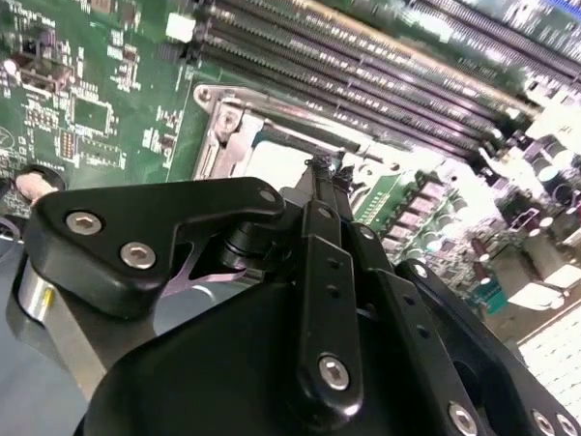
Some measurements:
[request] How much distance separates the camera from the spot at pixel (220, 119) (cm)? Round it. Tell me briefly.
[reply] It's roughly 16cm from the lens.
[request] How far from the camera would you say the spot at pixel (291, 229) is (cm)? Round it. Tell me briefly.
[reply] Roughly 11cm from the viewpoint.
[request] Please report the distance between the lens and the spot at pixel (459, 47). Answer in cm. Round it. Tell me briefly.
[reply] It's roughly 15cm from the lens.
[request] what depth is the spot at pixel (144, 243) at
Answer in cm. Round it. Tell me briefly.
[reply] I'd say 8cm.
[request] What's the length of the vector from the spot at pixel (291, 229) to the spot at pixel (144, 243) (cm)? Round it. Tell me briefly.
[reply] Around 5cm.
